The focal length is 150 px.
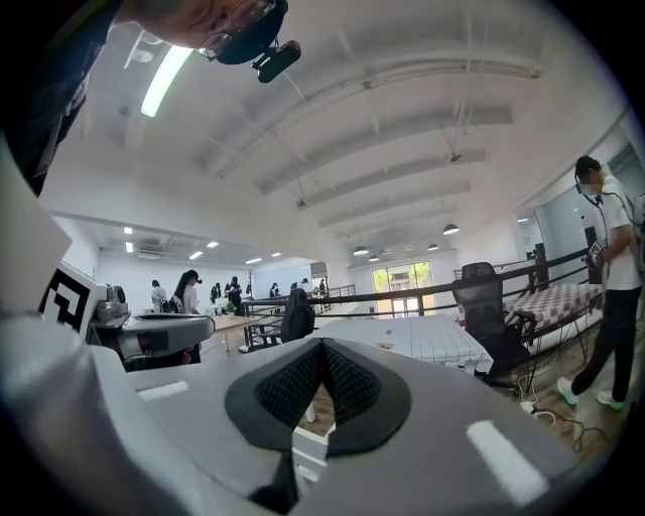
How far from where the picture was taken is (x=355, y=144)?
2354 mm

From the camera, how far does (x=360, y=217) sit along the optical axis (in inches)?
198.08

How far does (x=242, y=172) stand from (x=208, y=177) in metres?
0.69

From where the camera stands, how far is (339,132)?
2.11 metres

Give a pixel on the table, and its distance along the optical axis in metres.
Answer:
(403, 339), 0.864 metres

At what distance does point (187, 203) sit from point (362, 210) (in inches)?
182.37

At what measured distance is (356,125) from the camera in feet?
6.50

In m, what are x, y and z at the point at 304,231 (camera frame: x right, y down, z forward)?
(-0.561, -0.946, 4.802)

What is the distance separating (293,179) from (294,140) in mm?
910

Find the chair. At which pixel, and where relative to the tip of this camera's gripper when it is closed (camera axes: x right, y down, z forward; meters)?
(297,316), offset (-0.267, 0.575, 1.528)

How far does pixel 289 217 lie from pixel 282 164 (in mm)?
1677

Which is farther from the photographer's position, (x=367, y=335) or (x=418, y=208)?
(x=418, y=208)

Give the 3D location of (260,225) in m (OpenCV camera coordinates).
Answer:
(-1.427, -0.822, 3.327)

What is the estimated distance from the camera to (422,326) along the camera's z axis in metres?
1.00

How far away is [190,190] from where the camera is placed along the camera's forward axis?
1956 millimetres

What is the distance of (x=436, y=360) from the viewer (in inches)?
22.95

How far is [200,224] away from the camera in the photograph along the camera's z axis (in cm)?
210.8

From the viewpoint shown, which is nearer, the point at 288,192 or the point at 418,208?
the point at 288,192

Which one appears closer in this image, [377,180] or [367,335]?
[367,335]
